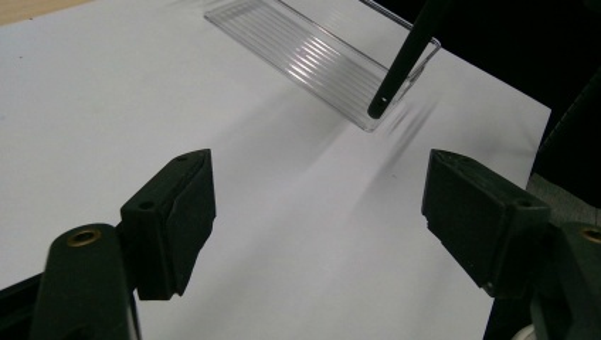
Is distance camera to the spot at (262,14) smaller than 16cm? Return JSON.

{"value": false}

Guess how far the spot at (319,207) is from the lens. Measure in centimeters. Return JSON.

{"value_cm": 26.1}

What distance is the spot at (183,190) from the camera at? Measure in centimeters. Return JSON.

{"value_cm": 7.9}

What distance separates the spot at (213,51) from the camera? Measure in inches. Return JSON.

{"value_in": 13.5}

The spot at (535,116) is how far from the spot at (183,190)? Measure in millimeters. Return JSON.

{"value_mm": 487}

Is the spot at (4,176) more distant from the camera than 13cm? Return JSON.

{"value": true}

